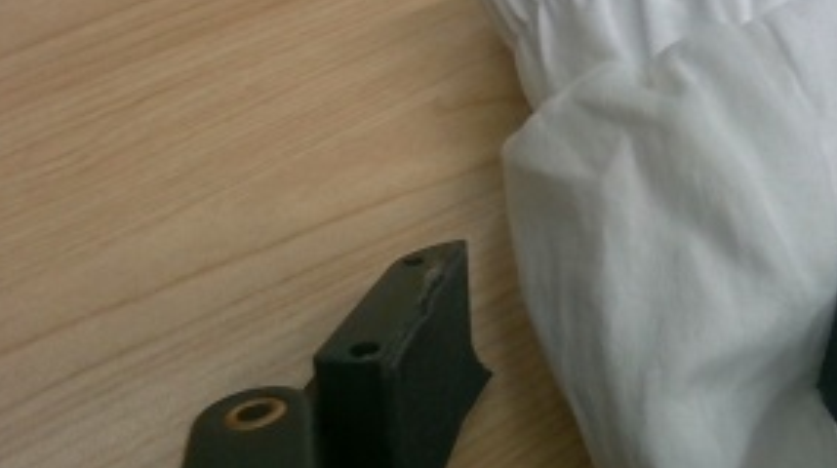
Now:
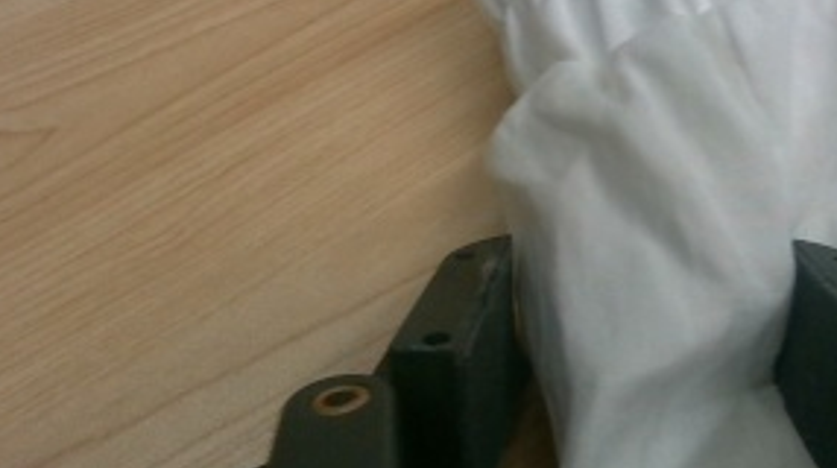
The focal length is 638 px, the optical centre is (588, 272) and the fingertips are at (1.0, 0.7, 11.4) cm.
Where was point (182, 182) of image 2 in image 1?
[88, 108]
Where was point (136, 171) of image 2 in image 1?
[36, 91]
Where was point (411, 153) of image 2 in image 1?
[340, 100]
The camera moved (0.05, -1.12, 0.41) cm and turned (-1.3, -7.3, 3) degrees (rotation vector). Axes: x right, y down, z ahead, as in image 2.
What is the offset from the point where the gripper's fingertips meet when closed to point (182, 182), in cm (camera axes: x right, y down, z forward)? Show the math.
Same point in image 1: (88, 108)
Lens distortion: small
With the camera's turn undone = (88, 108) rotated by (1.3, 7.3, -3) degrees = (198, 129)
Parallax in y = 129 − 182 = -53 px
Pixels from centre = 129 − 272 = -143 px
Depth = (focal length × move down − pixels from centre × move ahead) / parallax = (638 × (-1.12) − (-143) × 0.41) / (-53) = (-714.56 − (-58.63)) / (-53) = -655.93 / (-53) = 12.4 cm
Right of the camera = (x − centre x) × depth / focal length = (182 − 588) × 12.4 / 638 = -7.9 cm
Down from the camera = (y − centre y) × depth / focal length = (182 − 272) × 12.4 / 638 = -1.7 cm
Offset = (right, down, depth) − fingertips = (-7.9, -1.7, 12.4) − (1.0, 0.7, 11.4) = (-8.9, -2.4, 1.0) cm
Between the fingers? no
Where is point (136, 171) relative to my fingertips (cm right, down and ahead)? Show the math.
Same point in image 1: (36, 91)
Lens distortion: small
With the camera's turn undone = (36, 91) rotated by (1.3, 7.3, -3) degrees = (154, 118)
Parallax in y = 118 − 171 = -53 px
Pixels from centre = 118 − 272 = -154 px
Depth = (focal length × move down − pixels from centre × move ahead) / parallax = (638 × (-1.12) − (-154) × 0.41) / (-53) = (-714.56 − (-63.14)) / (-53) = -651.42 / (-53) = 12.3 cm
Right of the camera = (x − centre x) × depth / focal length = (136 − 588) × 12.3 / 638 = -8.7 cm
Down from the camera = (y − centre y) × depth / focal length = (171 − 272) × 12.3 / 638 = -1.9 cm
Offset = (right, down, depth) − fingertips = (-8.7, -1.9, 12.3) − (1.0, 0.7, 11.4) = (-9.7, -2.6, 0.9) cm
Between the fingers? no
